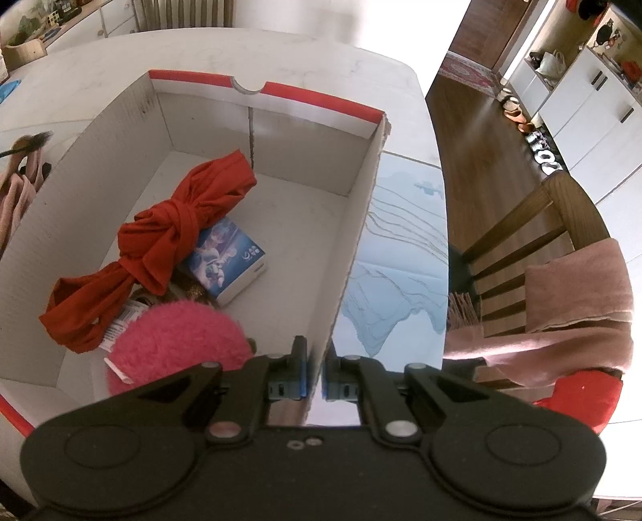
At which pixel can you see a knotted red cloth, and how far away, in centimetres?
(180, 216), 18.0 cm
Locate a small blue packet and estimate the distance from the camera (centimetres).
(228, 256), 21.1 cm
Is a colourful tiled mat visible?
no
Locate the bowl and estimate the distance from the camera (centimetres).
not in view
